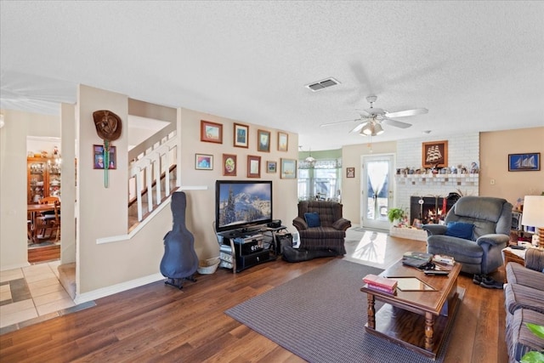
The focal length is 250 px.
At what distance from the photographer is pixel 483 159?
551 cm

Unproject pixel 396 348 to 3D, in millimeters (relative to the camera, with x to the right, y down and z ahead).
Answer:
(1002, 1347, 2039)

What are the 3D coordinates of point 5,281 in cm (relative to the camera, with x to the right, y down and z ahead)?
(-356, 134, 338)

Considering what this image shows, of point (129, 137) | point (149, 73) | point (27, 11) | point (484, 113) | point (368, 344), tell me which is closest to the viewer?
point (27, 11)

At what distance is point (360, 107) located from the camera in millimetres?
3627

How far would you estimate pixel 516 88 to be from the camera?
287cm

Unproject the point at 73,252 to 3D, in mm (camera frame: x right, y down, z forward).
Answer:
(-3073, 1092, 3924)

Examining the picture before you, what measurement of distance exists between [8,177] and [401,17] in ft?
18.0

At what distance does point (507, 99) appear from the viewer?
324cm

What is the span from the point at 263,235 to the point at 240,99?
2.16m

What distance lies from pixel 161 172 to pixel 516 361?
4.57 metres

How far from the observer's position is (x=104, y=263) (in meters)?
3.01

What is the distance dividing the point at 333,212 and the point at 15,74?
4.79m

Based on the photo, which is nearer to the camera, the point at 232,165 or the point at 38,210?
the point at 232,165

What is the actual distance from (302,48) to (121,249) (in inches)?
121

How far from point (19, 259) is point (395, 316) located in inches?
210

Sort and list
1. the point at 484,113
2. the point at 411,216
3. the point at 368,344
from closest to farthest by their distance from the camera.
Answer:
the point at 368,344, the point at 484,113, the point at 411,216

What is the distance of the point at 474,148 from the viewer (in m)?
5.50

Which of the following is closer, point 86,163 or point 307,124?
point 86,163

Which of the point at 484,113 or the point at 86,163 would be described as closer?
the point at 86,163

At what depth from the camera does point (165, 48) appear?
6.75ft

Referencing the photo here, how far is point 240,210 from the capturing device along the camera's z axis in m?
4.21

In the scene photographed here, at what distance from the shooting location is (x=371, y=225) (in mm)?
7020
